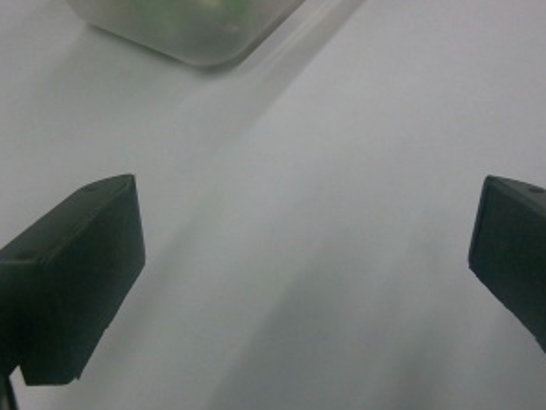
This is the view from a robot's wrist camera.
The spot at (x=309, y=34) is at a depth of 20.7cm.
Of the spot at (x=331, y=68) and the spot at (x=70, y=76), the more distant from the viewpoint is the spot at (x=70, y=76).
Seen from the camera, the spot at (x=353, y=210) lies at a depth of 14.7cm.
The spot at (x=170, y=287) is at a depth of 14.4cm.
